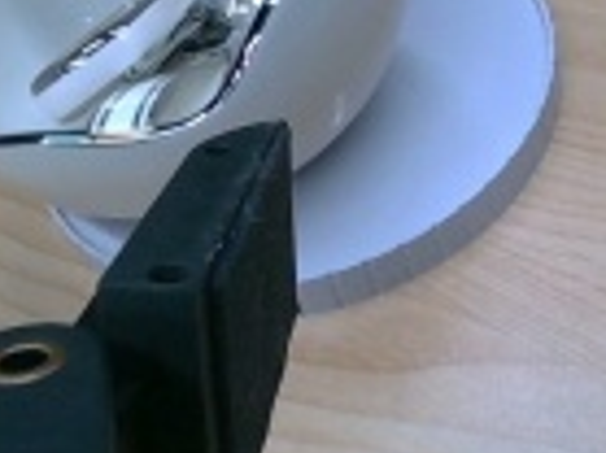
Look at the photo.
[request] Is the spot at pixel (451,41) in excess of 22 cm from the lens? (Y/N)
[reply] Y
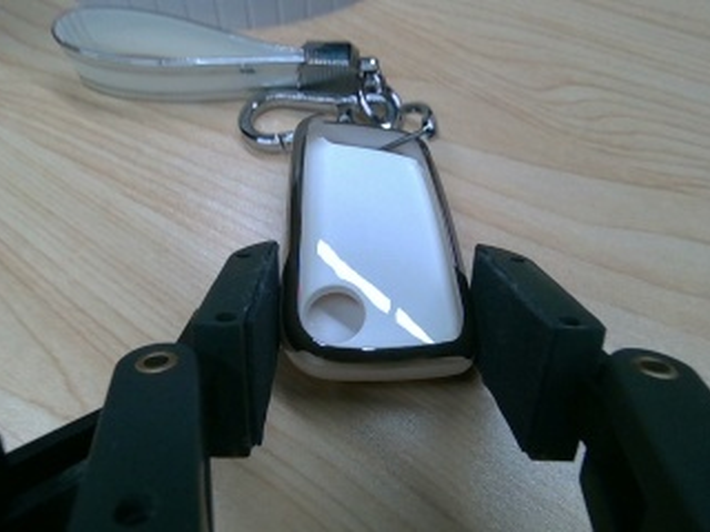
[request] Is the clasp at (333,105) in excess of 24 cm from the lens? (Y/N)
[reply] N
